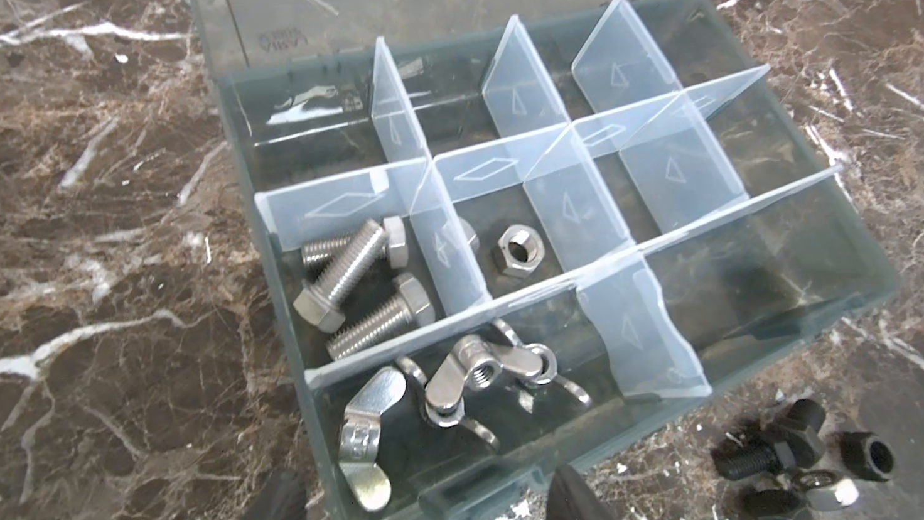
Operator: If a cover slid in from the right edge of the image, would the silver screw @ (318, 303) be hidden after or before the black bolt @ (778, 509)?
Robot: after
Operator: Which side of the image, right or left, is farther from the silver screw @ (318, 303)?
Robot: right
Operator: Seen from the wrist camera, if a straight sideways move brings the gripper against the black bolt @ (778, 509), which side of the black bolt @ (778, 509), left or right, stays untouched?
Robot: right
